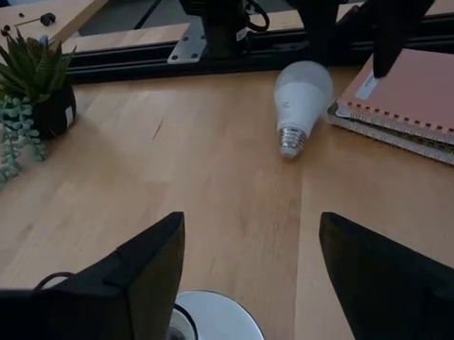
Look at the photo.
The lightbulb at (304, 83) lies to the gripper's right.
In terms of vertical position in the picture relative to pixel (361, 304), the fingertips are further up.
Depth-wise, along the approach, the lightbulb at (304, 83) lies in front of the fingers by 21.1 centimeters.
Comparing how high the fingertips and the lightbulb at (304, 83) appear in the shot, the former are lower.
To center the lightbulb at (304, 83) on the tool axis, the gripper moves 6.7 centimeters to the right and 3.5 centimeters up.
